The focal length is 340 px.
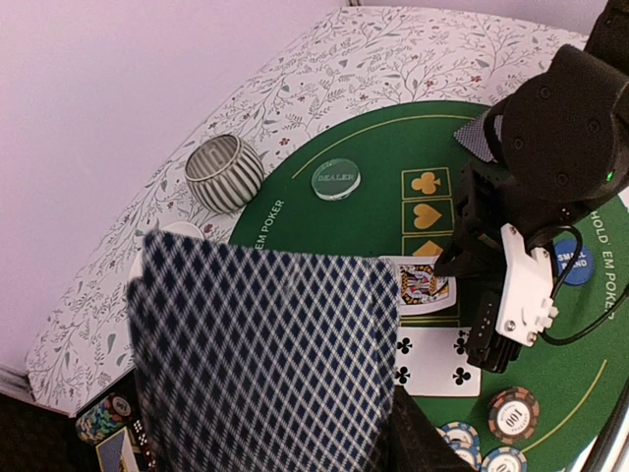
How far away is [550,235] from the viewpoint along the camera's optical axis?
7.52 inches

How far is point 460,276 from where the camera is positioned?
292 millimetres

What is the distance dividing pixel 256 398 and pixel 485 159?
1.234ft

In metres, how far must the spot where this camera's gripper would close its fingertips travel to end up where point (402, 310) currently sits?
0.221

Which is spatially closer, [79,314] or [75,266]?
[79,314]

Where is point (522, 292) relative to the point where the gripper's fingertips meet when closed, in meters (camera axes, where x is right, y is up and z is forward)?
(0.132, 0.014, 0.087)

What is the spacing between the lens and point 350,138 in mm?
445

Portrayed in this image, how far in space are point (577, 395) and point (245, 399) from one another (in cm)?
29.1

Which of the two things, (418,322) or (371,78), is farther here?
(371,78)

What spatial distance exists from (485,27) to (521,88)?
0.560 meters

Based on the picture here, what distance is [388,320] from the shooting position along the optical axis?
0.274 feet

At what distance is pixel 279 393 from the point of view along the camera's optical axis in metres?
0.064

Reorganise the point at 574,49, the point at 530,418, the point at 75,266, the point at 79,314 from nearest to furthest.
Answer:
the point at 574,49, the point at 530,418, the point at 79,314, the point at 75,266

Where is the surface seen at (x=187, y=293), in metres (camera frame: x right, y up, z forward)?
(-0.023, -0.011, 0.057)

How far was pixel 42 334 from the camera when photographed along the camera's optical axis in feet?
1.535

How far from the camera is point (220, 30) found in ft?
1.851

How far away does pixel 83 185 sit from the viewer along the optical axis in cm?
48.1

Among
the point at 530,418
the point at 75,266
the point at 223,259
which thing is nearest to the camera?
the point at 223,259

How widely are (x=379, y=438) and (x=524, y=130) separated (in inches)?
5.43

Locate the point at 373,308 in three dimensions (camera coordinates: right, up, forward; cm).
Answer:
(1.6, -1.9, 8.2)

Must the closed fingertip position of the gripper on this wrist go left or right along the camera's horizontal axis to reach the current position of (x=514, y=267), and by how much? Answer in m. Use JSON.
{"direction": "right", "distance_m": 0.125}

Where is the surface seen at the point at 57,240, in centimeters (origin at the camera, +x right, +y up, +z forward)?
(-44.6, -1.5, 47.1)

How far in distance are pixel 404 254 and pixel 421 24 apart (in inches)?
20.85

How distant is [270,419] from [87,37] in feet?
1.928

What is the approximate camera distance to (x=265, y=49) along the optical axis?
66.2 centimetres

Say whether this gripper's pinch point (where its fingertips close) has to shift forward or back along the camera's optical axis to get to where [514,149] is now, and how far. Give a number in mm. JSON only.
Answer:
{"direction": "forward", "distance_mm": 40}

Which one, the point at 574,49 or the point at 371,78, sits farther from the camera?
the point at 371,78
